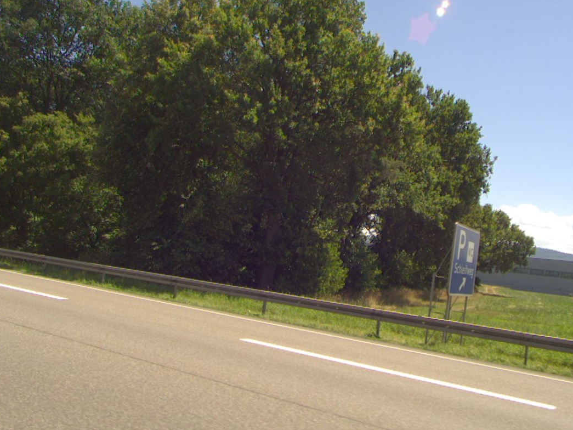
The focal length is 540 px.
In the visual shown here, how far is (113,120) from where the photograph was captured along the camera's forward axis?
30.2 metres

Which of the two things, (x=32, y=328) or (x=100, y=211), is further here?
(x=100, y=211)

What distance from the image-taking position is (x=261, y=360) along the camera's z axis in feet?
28.8

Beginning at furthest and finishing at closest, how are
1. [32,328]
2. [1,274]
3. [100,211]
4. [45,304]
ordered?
[100,211] → [1,274] → [45,304] → [32,328]

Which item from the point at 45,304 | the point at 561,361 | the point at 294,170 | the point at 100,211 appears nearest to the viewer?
the point at 45,304

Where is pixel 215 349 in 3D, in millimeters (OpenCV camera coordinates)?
(-1247, 2261, 9338)

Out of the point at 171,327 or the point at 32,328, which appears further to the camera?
the point at 171,327

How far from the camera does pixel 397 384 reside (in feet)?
26.5

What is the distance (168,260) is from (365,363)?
19.4 meters

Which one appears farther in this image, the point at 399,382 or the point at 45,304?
the point at 45,304

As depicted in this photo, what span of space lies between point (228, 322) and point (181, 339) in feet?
13.9

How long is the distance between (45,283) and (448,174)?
1463 inches

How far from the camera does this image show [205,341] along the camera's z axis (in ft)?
33.6

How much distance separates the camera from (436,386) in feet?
27.6

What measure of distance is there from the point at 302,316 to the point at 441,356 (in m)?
6.52

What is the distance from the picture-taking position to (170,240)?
28.8 metres

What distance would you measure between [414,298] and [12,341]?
52.6 metres

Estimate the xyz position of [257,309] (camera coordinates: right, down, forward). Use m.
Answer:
(-1.03, 3.31, 19.41)

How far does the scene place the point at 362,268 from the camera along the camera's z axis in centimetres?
3857

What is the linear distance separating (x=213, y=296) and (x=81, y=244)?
611 inches

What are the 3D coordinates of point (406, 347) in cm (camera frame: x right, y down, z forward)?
(309, 329, 1363)

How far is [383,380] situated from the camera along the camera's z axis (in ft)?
27.0

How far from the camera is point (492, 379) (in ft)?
32.5
